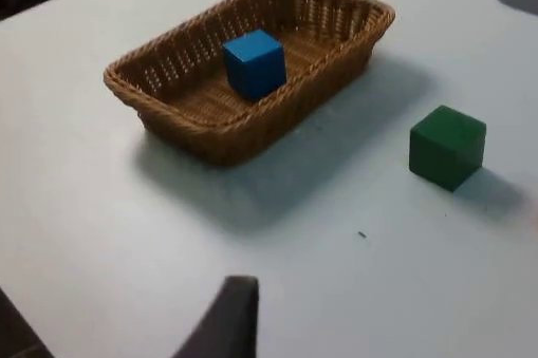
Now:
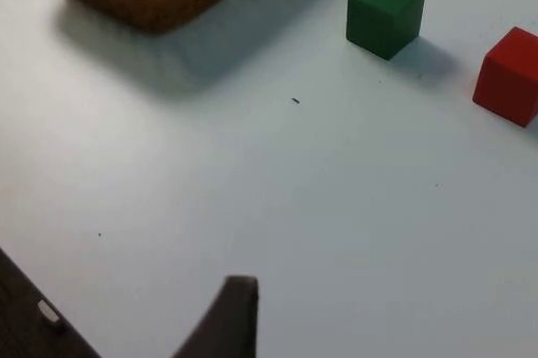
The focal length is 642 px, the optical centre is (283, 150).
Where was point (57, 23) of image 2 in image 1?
[136, 159]
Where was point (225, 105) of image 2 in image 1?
[293, 238]
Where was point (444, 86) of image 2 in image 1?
[511, 219]
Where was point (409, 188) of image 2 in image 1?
[482, 329]
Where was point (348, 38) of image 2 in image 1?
[411, 169]
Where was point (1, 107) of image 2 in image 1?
[84, 242]
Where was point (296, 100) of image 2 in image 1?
[362, 234]
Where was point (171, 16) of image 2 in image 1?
[241, 151]
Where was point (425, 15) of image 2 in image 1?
[487, 145]
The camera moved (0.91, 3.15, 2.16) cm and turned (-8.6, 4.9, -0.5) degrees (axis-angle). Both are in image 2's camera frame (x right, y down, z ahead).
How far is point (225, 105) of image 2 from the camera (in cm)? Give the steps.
In image 1: (293, 238)
Lens distortion: small
With the camera's turn undone = (293, 238) rotated by (8.6, -4.9, 0.5) degrees = (238, 141)
Shift in y = 141 − 105 = 36 px
Pixels from centre = 141 − 150 = -9 px
Depth = (focal length × move down − pixels from centre × move ahead) / shift = (642 × 3.15 − (-9) × 2.16) / 36 = (2022.3 − (-19.44)) / 36 = 2041.74 / 36 = 56.7 cm
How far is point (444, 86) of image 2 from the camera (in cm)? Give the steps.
In image 1: (511, 219)
Lens distortion: small
With the camera's turn undone = (511, 219) rotated by (8.6, -4.9, 0.5) degrees = (450, 123)
Shift in y = 123 − 86 = 37 px
Pixels from centre = 123 − 150 = -27 px
Depth = (focal length × move down − pixels from centre × move ahead) / shift = (642 × 3.15 − (-27) × 2.16) / 37 = (2022.3 − (-58.32)) / 37 = 2080.62 / 37 = 56.2 cm
